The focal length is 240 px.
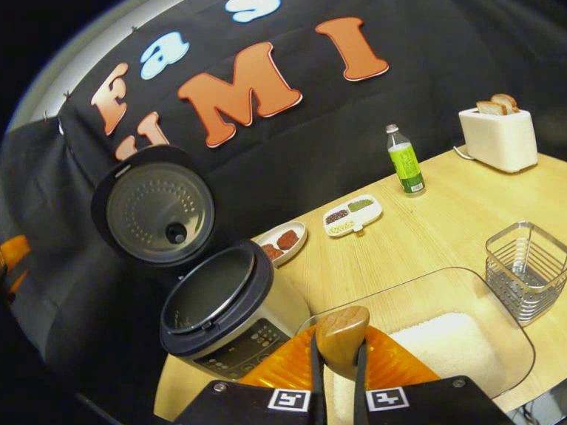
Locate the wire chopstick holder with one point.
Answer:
[528, 270]

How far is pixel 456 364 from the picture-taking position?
0.497ft

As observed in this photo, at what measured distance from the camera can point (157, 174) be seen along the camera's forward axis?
356mm

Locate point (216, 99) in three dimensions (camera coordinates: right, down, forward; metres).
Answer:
(-0.253, -0.435, 0.709)

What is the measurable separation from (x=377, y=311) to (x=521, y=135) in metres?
0.52

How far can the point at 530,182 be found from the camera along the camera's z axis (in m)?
0.29

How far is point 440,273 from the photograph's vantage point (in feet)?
0.95

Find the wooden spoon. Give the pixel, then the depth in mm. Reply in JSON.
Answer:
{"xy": [341, 335], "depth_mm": 89}

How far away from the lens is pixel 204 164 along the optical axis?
2.713 ft

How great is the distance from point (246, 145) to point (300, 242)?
16.70 inches

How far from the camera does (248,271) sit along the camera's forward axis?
0.30 metres

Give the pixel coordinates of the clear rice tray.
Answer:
(511, 335)

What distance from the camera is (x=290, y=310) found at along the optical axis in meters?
0.30

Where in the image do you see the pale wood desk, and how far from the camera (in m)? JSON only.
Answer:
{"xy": [452, 230], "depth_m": 0.353}

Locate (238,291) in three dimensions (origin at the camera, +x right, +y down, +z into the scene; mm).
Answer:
(-60, 110, 278)

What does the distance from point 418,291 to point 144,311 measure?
3.408ft

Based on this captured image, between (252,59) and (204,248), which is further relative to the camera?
(252,59)

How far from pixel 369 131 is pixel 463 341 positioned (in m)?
0.73

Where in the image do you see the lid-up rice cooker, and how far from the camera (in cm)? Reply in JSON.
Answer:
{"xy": [223, 313], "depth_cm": 26.9}

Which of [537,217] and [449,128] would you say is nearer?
[537,217]

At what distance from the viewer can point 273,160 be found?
2.620 ft

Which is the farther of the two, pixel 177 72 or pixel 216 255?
pixel 177 72
